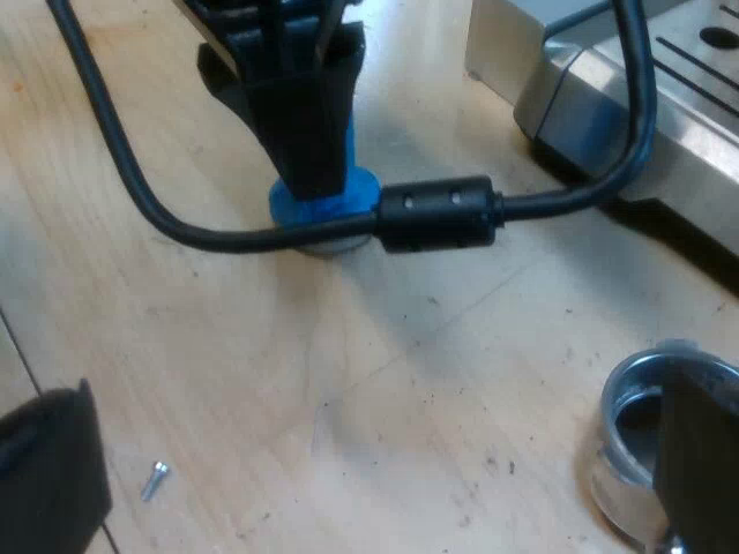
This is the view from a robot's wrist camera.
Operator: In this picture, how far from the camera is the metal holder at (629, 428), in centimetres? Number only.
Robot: 24.6
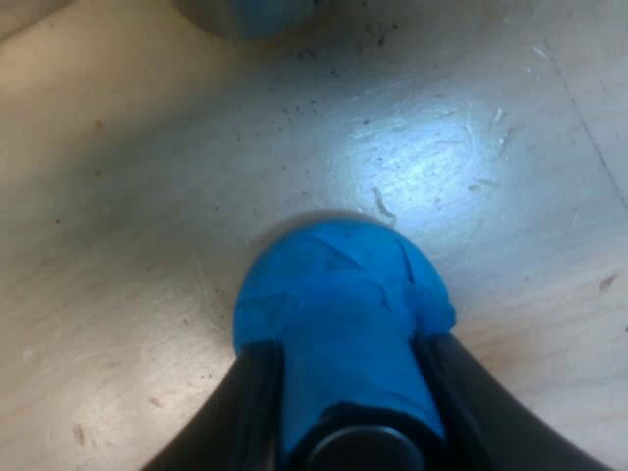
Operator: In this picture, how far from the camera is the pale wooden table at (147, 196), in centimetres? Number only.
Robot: 13.6
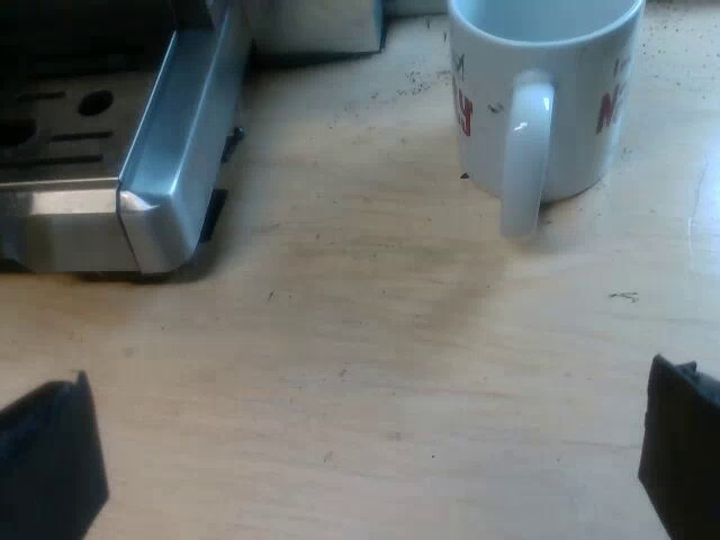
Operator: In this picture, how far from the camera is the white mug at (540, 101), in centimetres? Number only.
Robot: 26.7
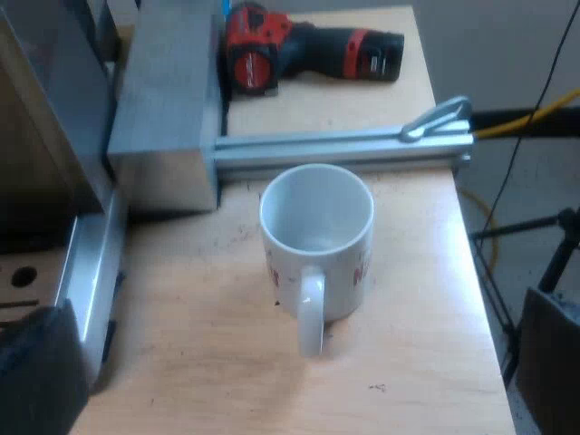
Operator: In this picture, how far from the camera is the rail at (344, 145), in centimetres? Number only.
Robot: 51.3
